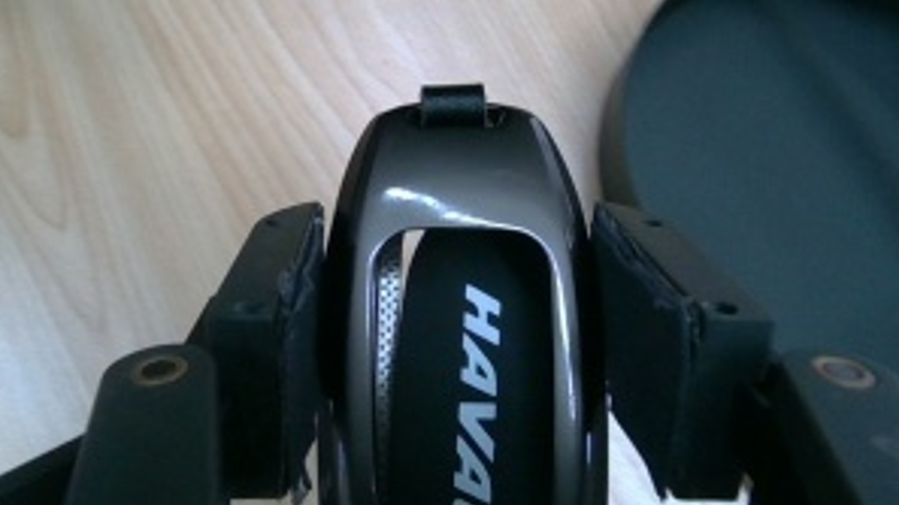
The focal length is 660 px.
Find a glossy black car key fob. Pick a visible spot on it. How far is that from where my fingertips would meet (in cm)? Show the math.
Where the fingertips would meet: at (453, 255), depth ≈ 11.2 cm
Glossy black car key fob: at (458, 340), depth ≈ 8.4 cm
Forward = object depth − fingertip depth = 8.4 − 11.2 = -2.8 cm
Right of the fingertips ≈ -0.2 cm
Down from the fingertips ≈ 0.9 cm
Straight-line distance = √(forward² + right² + down²) = √((-2.8)² + (-0.2)² + 0.9²) = 2.9 cm
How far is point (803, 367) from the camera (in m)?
0.07
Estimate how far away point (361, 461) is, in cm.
8.2
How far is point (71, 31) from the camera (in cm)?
24.9
